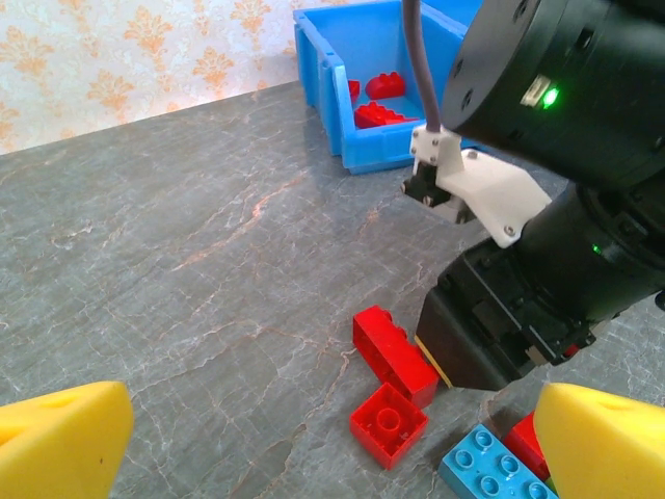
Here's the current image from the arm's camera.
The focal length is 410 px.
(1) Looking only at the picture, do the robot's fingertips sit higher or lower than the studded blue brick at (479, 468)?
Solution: higher
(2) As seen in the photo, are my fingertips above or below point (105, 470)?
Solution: above
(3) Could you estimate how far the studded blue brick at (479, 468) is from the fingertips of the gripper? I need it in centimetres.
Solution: around 15.9 centimetres
